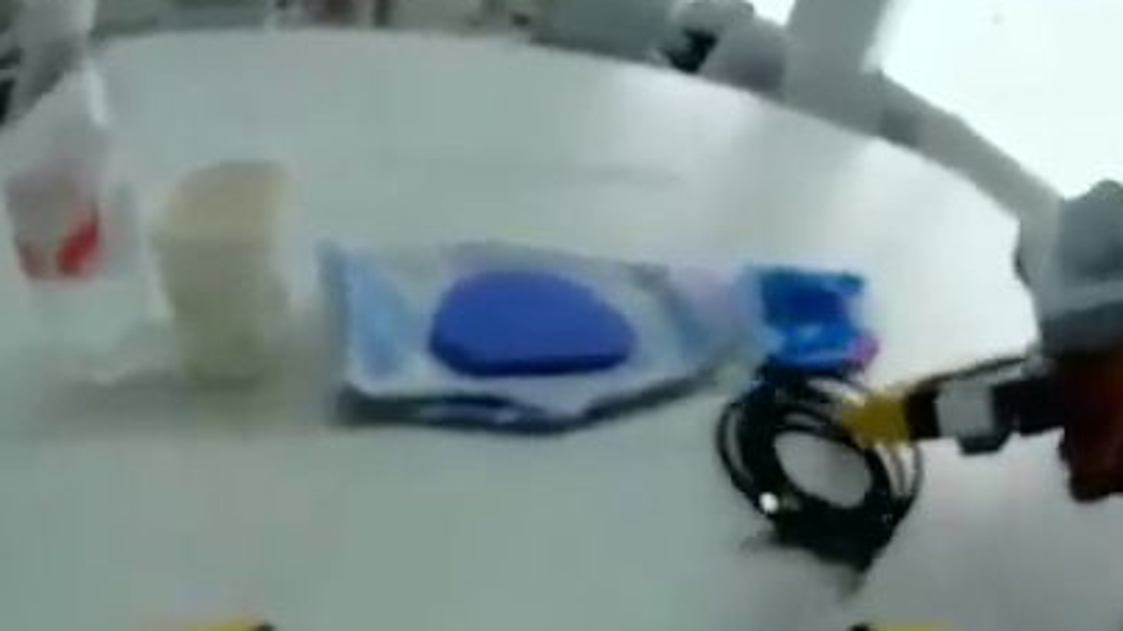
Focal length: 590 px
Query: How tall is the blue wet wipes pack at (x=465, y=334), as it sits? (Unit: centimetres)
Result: 2.4 cm.
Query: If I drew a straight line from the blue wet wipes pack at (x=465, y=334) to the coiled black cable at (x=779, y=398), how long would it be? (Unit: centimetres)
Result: 17.9 cm.
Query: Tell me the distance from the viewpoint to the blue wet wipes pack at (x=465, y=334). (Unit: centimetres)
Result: 28.5 cm.
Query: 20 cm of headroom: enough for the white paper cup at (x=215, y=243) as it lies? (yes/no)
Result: Yes.
